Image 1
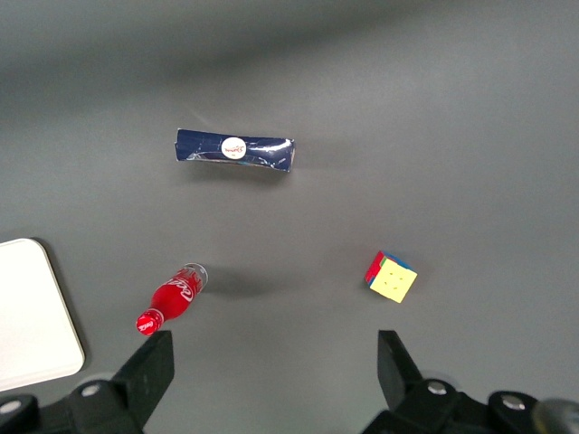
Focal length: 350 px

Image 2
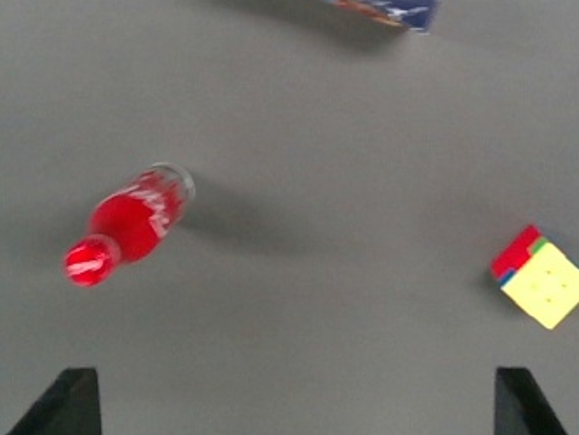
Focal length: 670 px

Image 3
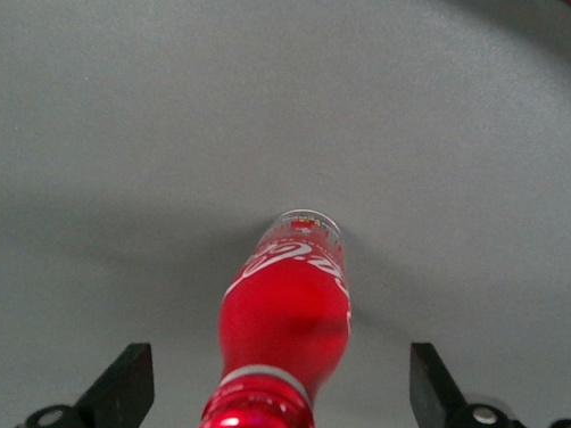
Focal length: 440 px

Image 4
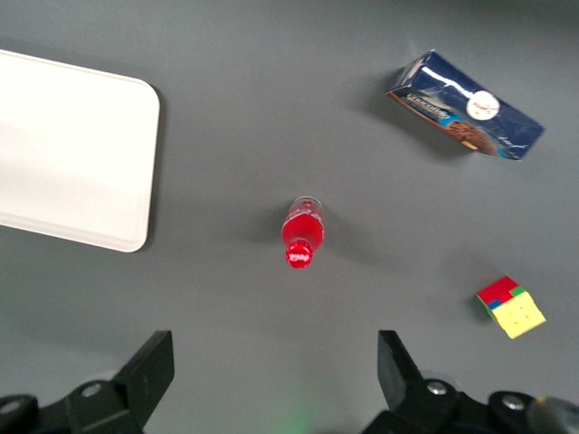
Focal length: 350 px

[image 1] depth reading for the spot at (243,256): 61 centimetres.
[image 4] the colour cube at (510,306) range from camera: 51 centimetres.
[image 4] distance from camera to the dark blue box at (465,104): 38 centimetres.
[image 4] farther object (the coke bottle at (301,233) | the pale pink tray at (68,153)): The pale pink tray.
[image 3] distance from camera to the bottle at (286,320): 15 centimetres.
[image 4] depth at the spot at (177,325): 61 centimetres.
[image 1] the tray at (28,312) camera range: 63 centimetres.
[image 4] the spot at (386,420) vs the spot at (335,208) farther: The spot at (335,208).
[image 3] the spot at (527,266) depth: 28 centimetres.
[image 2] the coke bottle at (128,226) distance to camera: 49 centimetres.
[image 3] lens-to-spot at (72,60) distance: 28 centimetres.
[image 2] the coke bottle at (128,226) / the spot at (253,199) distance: 15 centimetres.
